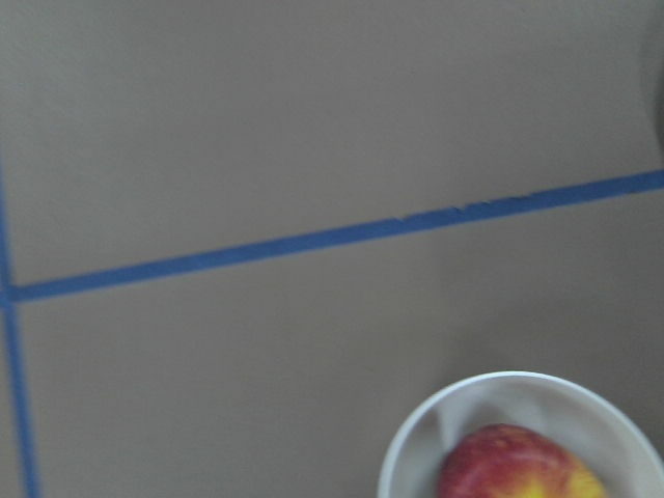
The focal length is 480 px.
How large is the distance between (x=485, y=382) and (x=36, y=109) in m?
0.30

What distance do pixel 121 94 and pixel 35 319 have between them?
0.14 m

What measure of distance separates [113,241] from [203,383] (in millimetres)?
98

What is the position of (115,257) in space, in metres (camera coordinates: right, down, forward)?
(-0.126, 0.003, 0.280)

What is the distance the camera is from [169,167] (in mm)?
281

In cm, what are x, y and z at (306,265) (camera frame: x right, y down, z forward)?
(-1.4, 0.7, 26.7)

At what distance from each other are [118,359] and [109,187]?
100mm

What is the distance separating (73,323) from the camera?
0.28m

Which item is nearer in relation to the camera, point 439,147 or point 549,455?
point 549,455

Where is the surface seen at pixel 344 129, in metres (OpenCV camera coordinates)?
(0.007, -0.069, 0.271)

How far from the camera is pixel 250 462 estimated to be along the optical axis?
262 mm

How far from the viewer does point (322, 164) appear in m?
0.27

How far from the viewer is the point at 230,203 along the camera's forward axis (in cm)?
27.5

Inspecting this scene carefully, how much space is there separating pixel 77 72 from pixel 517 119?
260mm

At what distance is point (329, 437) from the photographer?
0.26m

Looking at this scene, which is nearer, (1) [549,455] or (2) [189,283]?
(1) [549,455]

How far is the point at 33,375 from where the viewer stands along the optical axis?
0.28 m

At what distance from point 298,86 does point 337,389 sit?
0.17 metres

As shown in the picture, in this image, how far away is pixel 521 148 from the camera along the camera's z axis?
10.16 inches

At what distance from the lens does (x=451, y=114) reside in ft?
0.87
